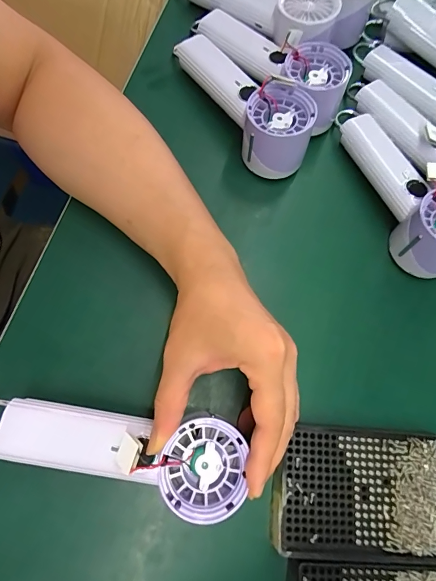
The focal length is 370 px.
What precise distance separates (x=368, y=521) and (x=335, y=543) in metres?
0.031

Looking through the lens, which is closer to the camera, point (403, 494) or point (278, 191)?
point (403, 494)

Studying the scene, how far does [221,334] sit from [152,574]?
0.640ft

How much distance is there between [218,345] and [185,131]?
0.809ft

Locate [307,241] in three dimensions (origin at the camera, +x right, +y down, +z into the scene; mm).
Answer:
(95, -53, 388)

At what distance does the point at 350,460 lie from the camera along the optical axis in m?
0.303

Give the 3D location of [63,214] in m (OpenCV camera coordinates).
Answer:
(-0.143, -0.071, 0.335)

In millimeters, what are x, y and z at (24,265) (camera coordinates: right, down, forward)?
(-247, -33, 466)

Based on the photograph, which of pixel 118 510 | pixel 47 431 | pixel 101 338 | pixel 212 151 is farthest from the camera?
pixel 212 151

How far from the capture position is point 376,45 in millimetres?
413

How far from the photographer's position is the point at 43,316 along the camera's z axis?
0.328m

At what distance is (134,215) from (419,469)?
0.997 ft

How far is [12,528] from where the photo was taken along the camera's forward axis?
0.950ft

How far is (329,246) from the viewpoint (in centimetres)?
38.4

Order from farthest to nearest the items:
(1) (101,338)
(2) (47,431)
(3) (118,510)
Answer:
(1) (101,338), (3) (118,510), (2) (47,431)

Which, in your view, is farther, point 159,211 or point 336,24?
point 336,24

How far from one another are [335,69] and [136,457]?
371mm

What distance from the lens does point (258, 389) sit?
9.27 inches

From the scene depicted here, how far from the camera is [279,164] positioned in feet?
1.123

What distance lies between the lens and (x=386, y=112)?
0.375 meters

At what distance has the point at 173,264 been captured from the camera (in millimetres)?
282

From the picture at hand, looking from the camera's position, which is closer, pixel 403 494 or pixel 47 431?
pixel 47 431

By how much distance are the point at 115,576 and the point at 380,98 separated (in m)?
0.496
